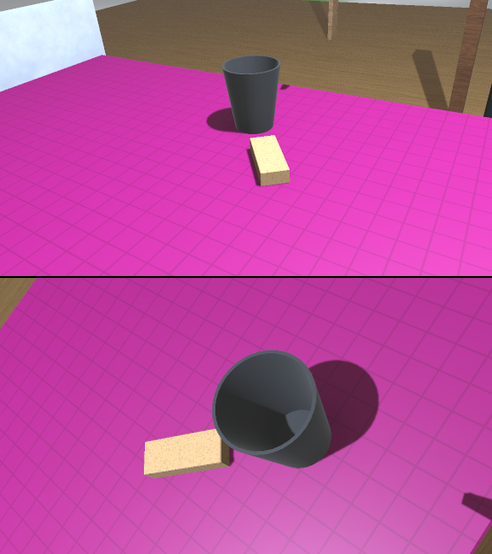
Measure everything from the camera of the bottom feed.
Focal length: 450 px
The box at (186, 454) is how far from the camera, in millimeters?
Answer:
It's 487 mm away.
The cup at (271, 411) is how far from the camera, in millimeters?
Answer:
It's 458 mm away.
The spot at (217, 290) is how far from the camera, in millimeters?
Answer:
It's 573 mm away.
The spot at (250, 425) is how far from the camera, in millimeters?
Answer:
It's 435 mm away.
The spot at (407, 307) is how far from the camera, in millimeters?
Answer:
It's 463 mm away.
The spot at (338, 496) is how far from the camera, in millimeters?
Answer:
It's 428 mm away.
